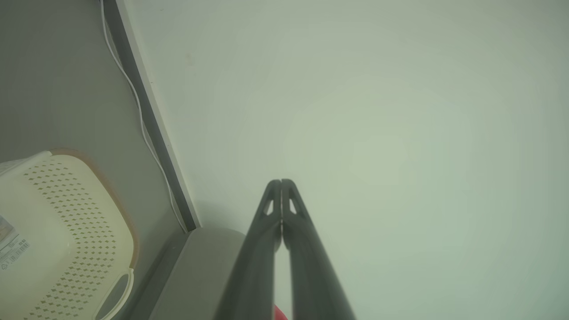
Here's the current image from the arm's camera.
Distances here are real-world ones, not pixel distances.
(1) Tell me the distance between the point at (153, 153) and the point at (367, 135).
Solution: 76.1 centimetres
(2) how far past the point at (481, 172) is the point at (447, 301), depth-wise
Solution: 37.0 centimetres
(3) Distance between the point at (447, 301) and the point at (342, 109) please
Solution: 122.2 centimetres
